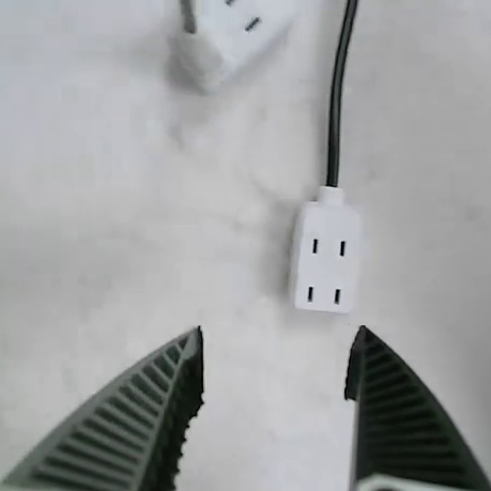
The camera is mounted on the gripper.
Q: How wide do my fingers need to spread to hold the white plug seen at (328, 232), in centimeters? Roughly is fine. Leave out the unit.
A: 3
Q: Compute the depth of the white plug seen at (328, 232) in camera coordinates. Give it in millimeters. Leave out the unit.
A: 227
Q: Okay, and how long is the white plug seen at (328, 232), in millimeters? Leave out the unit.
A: 58
